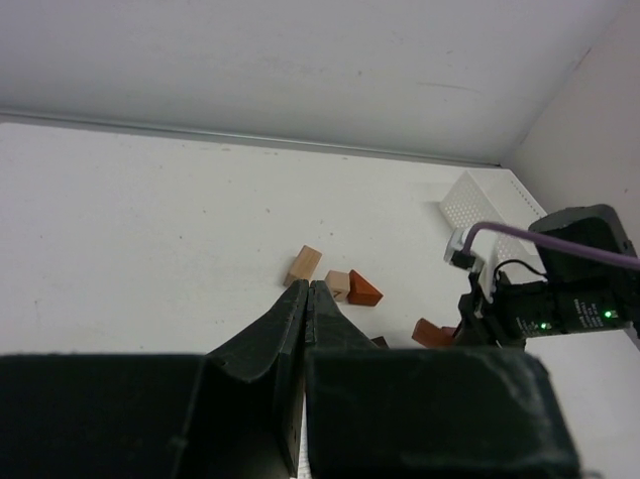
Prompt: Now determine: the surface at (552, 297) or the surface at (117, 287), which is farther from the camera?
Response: the surface at (117, 287)

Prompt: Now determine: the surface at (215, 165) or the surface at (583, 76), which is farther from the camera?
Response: the surface at (583, 76)

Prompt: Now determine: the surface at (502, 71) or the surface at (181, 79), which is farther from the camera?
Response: the surface at (502, 71)

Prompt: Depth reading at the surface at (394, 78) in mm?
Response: approximately 773 millimetres

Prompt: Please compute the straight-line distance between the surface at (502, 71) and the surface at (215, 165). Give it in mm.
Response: approximately 628 millimetres

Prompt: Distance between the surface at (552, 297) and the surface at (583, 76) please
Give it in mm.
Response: approximately 733 millimetres

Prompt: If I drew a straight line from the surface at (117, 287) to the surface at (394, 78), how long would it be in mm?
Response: approximately 619 millimetres

